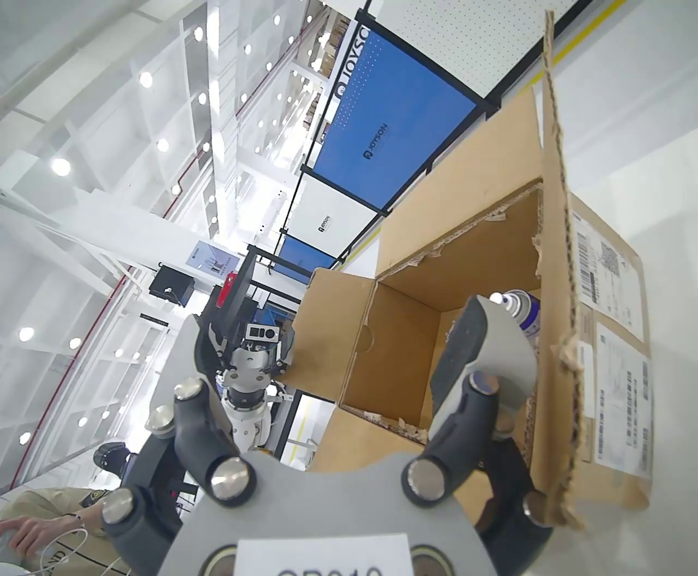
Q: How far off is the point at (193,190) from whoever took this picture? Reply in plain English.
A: Roughly 5.00 metres from the viewpoint.
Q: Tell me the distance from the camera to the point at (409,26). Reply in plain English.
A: Maybe 1.57 metres.
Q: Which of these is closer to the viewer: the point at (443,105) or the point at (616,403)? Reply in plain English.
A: The point at (616,403) is nearer.
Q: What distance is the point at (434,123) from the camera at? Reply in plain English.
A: The camera is 2.11 metres from the point at (434,123).
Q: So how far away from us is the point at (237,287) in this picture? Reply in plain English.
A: Approximately 0.93 metres.
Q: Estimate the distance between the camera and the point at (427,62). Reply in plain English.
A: 1.73 metres, roughly.
